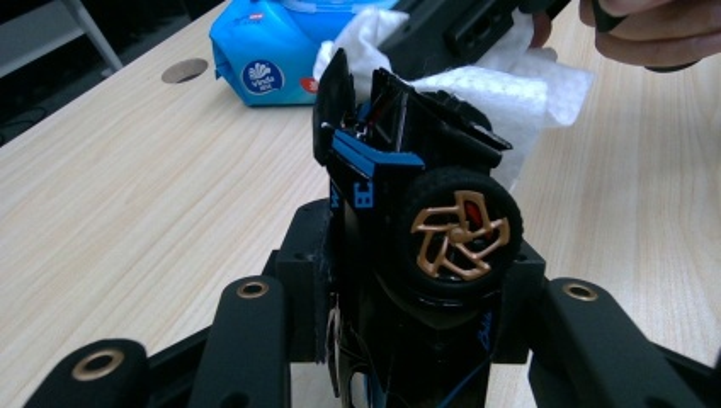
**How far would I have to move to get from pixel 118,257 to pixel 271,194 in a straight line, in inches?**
About 4.1 in.

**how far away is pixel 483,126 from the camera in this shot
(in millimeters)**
About 74 mm.

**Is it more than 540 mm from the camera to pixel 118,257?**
No.

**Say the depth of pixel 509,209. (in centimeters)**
About 6.6 cm.

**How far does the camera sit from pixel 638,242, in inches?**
Roughly 7.8 in.

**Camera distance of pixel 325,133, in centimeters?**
Looks like 7.9 cm.

